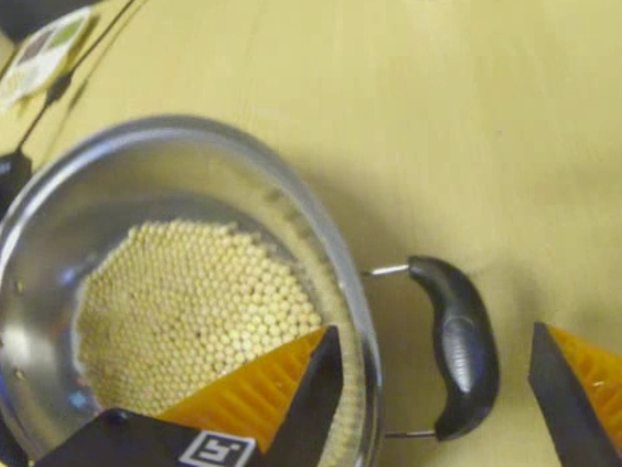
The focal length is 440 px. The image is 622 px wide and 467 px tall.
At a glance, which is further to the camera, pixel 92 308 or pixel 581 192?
pixel 92 308

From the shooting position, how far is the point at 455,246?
0.724ft

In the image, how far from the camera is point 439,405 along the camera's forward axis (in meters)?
0.192

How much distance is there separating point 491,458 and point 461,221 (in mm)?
148

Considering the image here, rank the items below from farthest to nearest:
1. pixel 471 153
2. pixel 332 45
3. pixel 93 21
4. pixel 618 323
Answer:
pixel 93 21 > pixel 332 45 > pixel 471 153 > pixel 618 323

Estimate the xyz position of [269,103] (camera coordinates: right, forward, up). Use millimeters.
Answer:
(-36, 313, 111)

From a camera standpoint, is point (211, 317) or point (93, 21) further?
point (93, 21)

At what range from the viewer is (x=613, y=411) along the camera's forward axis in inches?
3.08

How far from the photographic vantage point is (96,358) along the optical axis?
0.266m

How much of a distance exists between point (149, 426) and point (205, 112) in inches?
11.70

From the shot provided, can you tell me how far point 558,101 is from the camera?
23.7 cm

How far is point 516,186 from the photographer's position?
0.732 ft

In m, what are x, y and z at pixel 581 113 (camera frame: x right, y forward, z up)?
(0.177, 0.228, 0.087)

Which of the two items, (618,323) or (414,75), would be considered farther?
(414,75)

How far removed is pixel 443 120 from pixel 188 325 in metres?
0.221

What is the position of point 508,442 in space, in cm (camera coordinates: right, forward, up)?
(8.5, 17.1, -12.2)

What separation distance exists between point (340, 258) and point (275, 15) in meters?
0.327

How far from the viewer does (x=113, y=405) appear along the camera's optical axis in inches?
9.72

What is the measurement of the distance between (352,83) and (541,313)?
0.730 feet

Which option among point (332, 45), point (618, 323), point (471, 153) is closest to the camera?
point (618, 323)

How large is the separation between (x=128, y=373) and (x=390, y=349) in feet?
0.569

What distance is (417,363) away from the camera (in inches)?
7.97

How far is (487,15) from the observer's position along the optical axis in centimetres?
28.9
